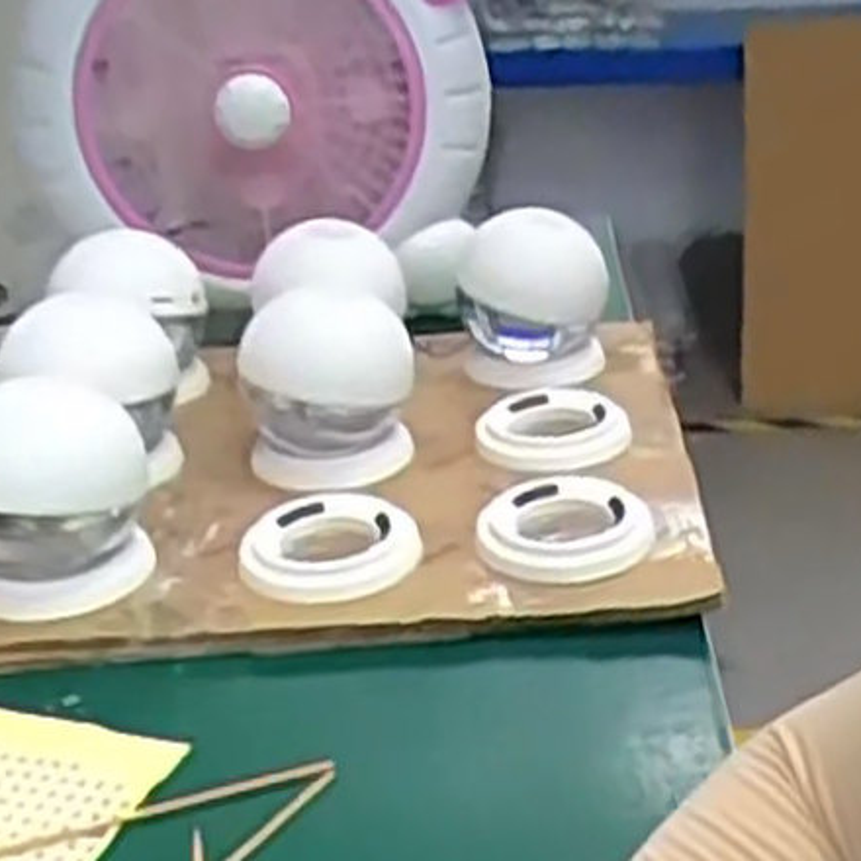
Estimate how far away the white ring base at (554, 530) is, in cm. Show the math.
Edge pixels: (475, 530), (656, 530)
Physical size ≈ 7.4 cm
Size in the image = 656 - 475 = 181 px
Focal length ≈ 1530 px
Distance = focal length * physical size / size in the image = 1530 * 7.4 / 181 = 62.6 cm
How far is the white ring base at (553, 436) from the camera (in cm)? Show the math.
Edge pixels: (474, 435), (631, 426)
Physical size ≈ 7.3 cm
Size in the image = sqrt((631 - 474)^2 + (435 - 426)^2) = 157 px
Distance = focal length * physical size / size in the image = 1530 * 7.3 / 157 = 71.1 cm
